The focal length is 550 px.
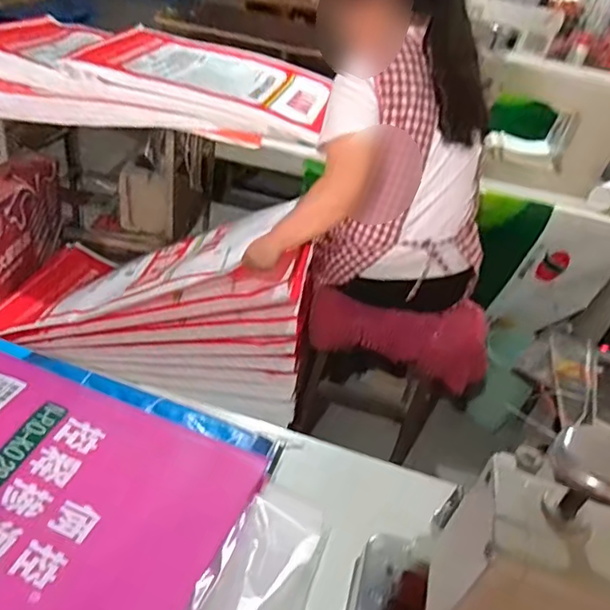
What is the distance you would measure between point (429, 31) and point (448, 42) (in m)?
0.042

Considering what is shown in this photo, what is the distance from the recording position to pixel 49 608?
1.519 ft

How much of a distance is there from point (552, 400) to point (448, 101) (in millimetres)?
772

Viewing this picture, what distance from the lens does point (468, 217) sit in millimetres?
1256

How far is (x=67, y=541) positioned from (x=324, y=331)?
0.898 m

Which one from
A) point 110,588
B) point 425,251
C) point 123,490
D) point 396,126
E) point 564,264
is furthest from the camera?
point 564,264

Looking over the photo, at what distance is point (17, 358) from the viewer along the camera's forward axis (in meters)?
0.719

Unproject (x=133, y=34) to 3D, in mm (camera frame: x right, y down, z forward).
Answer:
(-543, -828, 1800)

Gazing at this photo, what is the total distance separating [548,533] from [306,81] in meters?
1.702

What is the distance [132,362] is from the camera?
1436 mm

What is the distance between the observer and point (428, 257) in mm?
1225

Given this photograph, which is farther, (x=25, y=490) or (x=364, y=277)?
(x=364, y=277)

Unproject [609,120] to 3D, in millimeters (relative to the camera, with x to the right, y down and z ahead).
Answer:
(780, -463, 1604)

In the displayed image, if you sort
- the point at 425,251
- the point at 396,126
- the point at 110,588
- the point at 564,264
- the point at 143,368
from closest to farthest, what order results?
the point at 110,588
the point at 396,126
the point at 425,251
the point at 143,368
the point at 564,264

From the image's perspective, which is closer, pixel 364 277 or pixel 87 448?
pixel 87 448

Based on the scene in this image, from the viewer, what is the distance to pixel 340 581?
1.884ft

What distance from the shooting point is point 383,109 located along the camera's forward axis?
1.081 metres

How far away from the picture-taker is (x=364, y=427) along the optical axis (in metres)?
1.781

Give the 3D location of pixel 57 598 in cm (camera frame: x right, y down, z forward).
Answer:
(-23.6, 27.9, 47.2)

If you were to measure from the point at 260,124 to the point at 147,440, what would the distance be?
1.086 meters

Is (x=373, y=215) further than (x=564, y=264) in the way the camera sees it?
No

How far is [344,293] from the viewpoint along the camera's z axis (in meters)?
1.312

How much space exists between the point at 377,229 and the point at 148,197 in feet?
2.733
